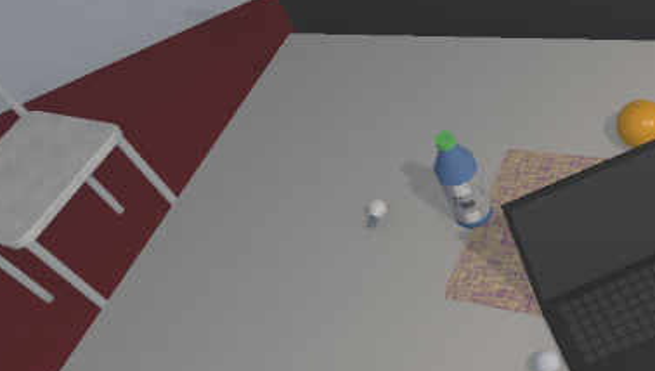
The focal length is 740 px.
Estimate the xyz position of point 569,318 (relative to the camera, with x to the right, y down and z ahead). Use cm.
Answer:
(35.3, 19.3, 104.8)

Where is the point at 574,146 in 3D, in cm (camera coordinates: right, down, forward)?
(43.4, -7.4, 128.5)

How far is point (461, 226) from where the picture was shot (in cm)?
126.5

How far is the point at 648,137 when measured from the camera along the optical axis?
117.3 centimetres

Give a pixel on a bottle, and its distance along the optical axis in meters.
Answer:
(461, 182), 1.176 meters

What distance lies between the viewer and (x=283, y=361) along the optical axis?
123.2 centimetres

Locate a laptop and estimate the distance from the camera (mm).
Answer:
[647,274], 1041 mm

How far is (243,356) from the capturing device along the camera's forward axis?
1.274m

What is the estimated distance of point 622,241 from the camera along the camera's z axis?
1037mm

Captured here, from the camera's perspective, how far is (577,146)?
128.2cm

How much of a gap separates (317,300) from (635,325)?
0.539m

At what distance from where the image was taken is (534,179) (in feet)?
4.169

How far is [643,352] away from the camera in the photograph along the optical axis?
963 mm
